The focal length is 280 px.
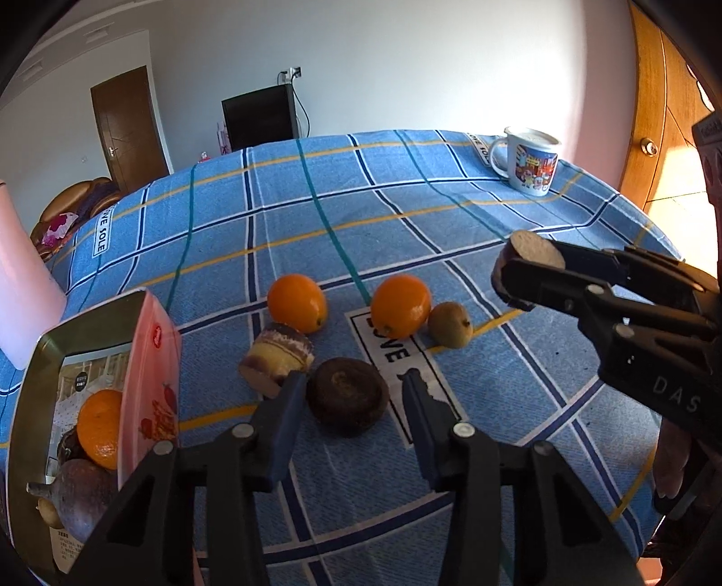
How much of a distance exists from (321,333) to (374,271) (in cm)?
7.1

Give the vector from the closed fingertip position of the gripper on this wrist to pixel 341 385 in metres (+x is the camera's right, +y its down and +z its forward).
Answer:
(-0.004, -0.004, -0.023)

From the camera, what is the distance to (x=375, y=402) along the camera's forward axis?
0.349 ft

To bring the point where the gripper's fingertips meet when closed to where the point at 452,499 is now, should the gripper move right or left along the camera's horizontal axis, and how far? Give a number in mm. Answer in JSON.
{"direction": "right", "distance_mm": 45}

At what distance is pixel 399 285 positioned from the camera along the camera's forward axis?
156 mm

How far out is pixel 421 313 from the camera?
15.4 cm

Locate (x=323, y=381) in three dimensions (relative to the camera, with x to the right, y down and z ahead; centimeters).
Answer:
(-1.2, 2.9, 10.8)

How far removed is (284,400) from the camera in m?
0.095

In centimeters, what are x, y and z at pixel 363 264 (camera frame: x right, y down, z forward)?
(0.9, -3.5, 21.8)

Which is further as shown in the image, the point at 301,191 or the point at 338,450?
the point at 301,191

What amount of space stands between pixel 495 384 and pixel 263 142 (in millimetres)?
1855

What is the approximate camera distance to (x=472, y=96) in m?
0.806

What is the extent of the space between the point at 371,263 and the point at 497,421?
0.150 m

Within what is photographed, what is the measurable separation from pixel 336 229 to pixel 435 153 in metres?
0.237

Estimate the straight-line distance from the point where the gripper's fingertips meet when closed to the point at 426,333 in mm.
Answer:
62

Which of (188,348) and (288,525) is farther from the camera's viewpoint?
(188,348)

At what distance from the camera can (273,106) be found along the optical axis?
4.007 ft

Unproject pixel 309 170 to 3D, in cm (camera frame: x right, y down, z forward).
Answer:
(-5.6, -17.9, 32.4)

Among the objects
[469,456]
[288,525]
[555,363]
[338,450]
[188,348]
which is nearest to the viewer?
[469,456]

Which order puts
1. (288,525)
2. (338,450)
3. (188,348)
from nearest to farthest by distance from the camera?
(288,525) → (338,450) → (188,348)

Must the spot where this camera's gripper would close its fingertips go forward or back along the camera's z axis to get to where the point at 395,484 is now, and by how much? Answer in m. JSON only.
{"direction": "back", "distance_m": 0.025}

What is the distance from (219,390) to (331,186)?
0.271m

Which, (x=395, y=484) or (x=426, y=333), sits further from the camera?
(x=426, y=333)

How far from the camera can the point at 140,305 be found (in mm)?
147

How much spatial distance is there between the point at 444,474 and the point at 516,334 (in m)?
0.132

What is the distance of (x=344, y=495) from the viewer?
10.3 centimetres

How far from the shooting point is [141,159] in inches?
104.99
